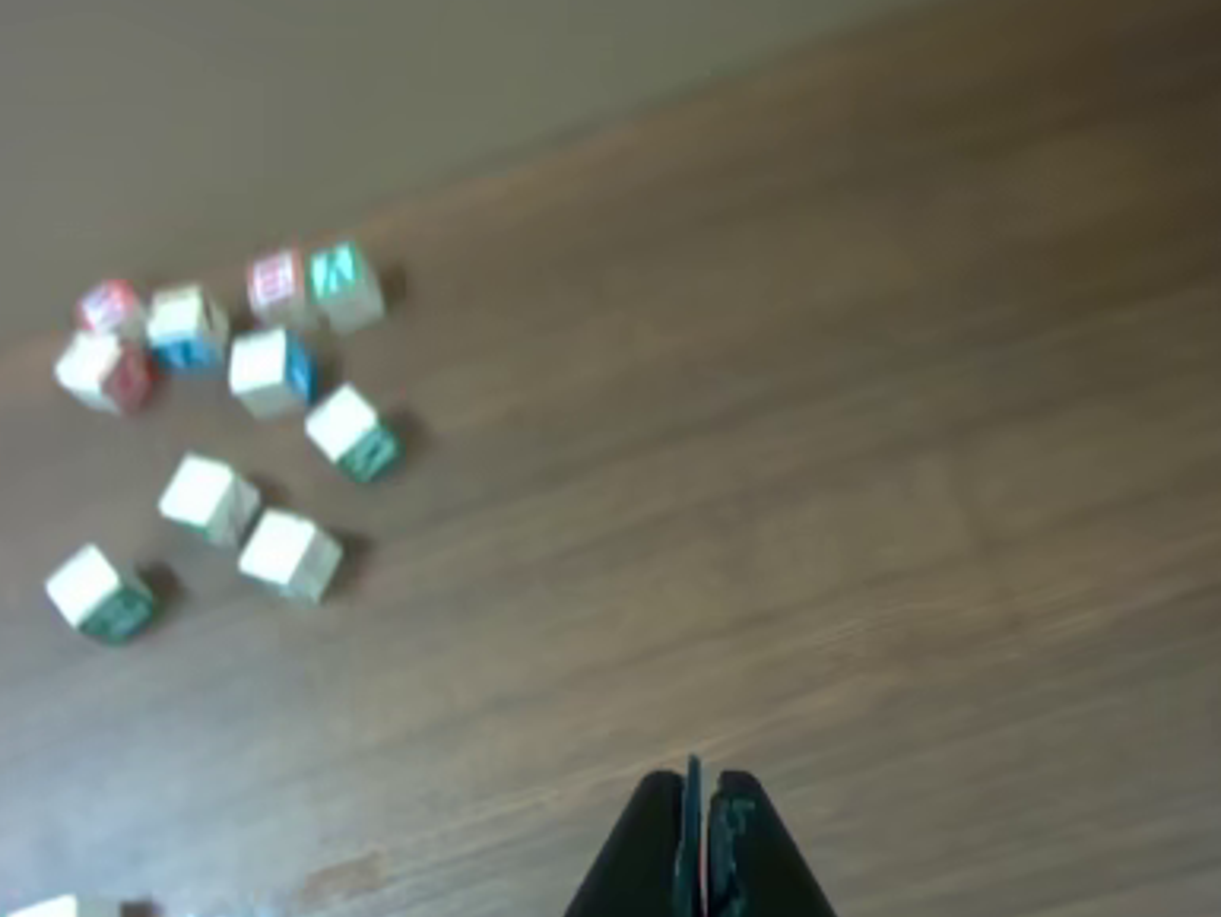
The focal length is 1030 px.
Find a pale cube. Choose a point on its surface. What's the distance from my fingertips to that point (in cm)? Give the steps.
Where the fingertips would meet: at (698, 819), depth ≈ 9.5 cm
Pale cube: at (290, 556), depth ≈ 48.6 cm
Forward = object depth - fingertip depth = 48.6 - 9.5 = 39.1 cm
Right of the fingertips ≈ -19.4 cm
Down from the fingertips ≈ 2.0 cm
Distance = √(forward² + right² + down²) = √(39.1² + (-19.4)² + 2.0²) = 43.7 cm
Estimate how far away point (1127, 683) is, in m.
0.416
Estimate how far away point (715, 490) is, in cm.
49.5
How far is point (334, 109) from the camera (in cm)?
58.4
